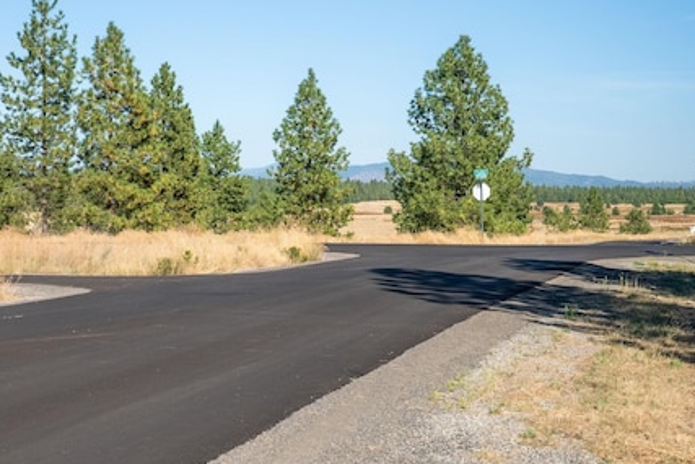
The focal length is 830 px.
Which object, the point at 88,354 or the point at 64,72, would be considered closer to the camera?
the point at 88,354

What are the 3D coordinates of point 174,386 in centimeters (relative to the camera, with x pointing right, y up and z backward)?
(-172, -154, -815)

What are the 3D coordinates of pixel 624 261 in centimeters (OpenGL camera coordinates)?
(925, -97, -2854)

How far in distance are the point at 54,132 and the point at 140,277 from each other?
2535 centimetres

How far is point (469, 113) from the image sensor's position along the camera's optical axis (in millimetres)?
45111

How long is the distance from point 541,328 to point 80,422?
26.6ft

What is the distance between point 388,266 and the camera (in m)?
26.0

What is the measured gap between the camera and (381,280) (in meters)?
20.7

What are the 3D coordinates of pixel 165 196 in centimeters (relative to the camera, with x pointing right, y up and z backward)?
(-891, 175, -3982)

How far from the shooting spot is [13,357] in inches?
380

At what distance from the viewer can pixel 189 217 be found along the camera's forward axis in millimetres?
42306

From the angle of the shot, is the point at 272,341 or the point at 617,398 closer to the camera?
the point at 617,398

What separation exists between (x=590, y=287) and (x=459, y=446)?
1411 centimetres

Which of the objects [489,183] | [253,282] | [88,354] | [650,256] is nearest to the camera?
[88,354]

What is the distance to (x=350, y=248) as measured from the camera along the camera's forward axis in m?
39.1

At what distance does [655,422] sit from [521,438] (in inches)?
51.6

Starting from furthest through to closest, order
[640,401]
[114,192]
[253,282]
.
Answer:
[114,192] → [253,282] → [640,401]

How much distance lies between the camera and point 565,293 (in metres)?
18.2

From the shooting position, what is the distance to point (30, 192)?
43.0 metres

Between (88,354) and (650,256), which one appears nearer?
(88,354)

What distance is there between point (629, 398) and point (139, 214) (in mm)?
32784

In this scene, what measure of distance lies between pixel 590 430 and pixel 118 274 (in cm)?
1935

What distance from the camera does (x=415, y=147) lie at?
4546 centimetres
